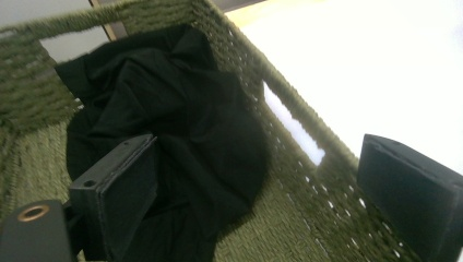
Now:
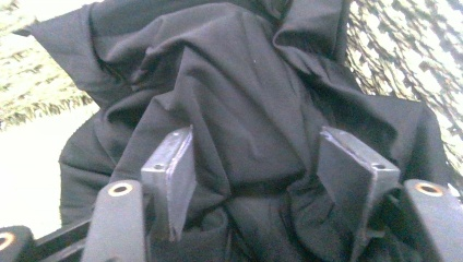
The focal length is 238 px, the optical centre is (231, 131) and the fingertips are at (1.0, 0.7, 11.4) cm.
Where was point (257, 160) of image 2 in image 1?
[163, 103]
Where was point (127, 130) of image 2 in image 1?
[101, 110]
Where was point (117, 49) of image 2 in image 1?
[98, 72]
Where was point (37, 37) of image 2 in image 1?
[57, 71]
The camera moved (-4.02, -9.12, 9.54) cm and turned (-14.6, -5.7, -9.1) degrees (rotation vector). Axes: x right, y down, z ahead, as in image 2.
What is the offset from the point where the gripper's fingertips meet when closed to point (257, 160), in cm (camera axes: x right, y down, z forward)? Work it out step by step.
Same point in image 1: (163, 103)
Lens distortion: small
Without the rotation = (163, 103) rotated by (14.6, 5.7, 9.1) degrees = (195, 30)
Parallax in y = 30 - 160 = -130 px
Pixels from centre = 30 - 131 = -101 px
Depth = (focal length * move down - pixels from centre * move ahead) / parallax = (238 * (-9.12) - (-101) * 9.54) / (-130) = (-2170.56 - (-963.54)) / (-130) = -1207.02 / (-130) = 9.3 cm
Right of the camera = (x - centre x) * depth / focal length = (257 - 231) * 9.3 / 238 = 1.0 cm
Down from the camera = (y - centre y) * depth / focal length = (160 - 131) * 9.3 / 238 = 1.1 cm
Offset = (right, down, depth) - fingertips = (1.0, 1.1, 9.3) - (1.0, 0.7, 11.4) = (0.0, 0.4, -2.1) cm
Between the fingers? yes
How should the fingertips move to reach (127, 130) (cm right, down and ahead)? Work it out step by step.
Same point in image 1: (101, 110)
Lens distortion: small
Without the rotation = (101, 110) rotated by (14.6, 5.7, 9.1) degrees = (133, 29)
Parallax in y = 29 - 130 = -101 px
Pixels from centre = 29 - 131 = -102 px
Depth = (focal length * move down - pixels from centre * move ahead) / parallax = (238 * (-9.12) - (-102) * 9.54) / (-101) = (-2170.56 - (-973.08)) / (-101) = -1197.48 / (-101) = 11.9 cm
Right of the camera = (x - centre x) * depth / focal length = (127 - 231) * 11.9 / 238 = -5.2 cm
Down from the camera = (y - centre y) * depth / focal length = (130 - 131) * 11.9 / 238 = -0.1 cm
Offset = (right, down, depth) - fingertips = (-5.2, -0.1, 11.9) - (1.0, 0.7, 11.4) = (-6.2, -0.8, 0.5) cm
Between the fingers? no
